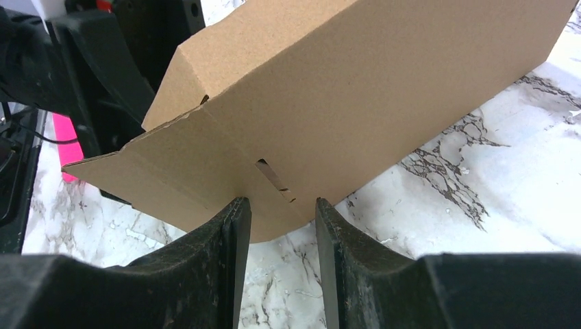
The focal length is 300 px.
1. Of the two, the point at (74, 150) and the point at (140, 79), which one is farther back?
the point at (74, 150)
2. Of the two, the point at (175, 171) and the point at (71, 155), which one is farther back?
the point at (71, 155)
3. Of the two, the point at (62, 23) and the point at (355, 266), which one is farther back?
the point at (62, 23)
4. What's the depth of the point at (449, 20) in this frame? Roughly is fine.
0.13 m
5. what's the real distance the point at (449, 20) to the point at (140, 79)
Roughly is fine.
0.14 m
